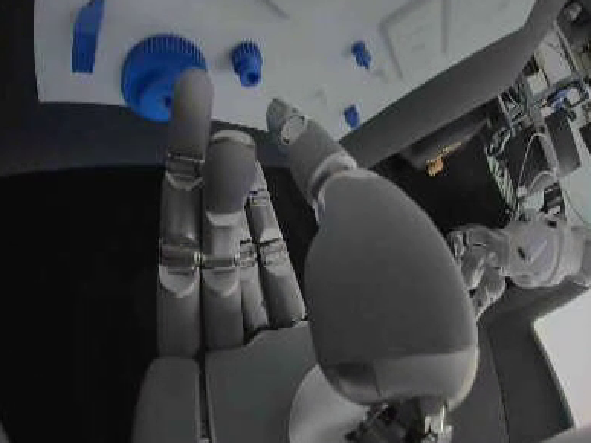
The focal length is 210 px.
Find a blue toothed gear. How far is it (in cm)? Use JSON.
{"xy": [246, 60], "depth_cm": 12.0}
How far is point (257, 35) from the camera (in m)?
0.121
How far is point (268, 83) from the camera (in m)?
0.168
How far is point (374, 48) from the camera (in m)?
0.170
